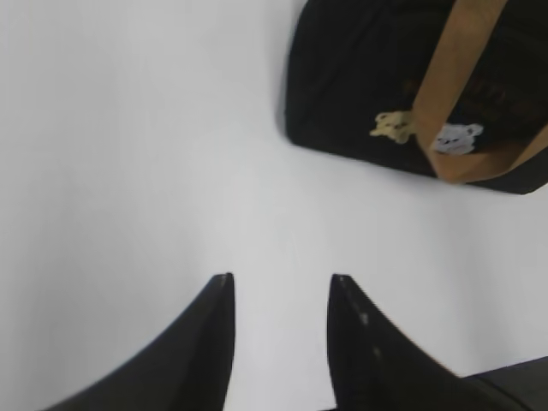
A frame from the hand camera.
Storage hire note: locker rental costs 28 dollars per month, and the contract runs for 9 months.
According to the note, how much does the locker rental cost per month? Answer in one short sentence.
The locker rental costs 28 dollars per month.
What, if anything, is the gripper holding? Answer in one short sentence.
The gripper isn't holding anything.
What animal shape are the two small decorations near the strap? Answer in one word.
Bear
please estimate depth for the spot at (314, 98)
Roughly 0.282 m from the viewpoint.
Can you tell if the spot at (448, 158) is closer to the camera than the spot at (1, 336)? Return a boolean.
false
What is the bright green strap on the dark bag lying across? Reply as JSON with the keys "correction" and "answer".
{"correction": "The strap is tan, not bright green.", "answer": "It lies across the dark fabric of the bag."}
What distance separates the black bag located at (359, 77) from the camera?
That's 0.262 m.
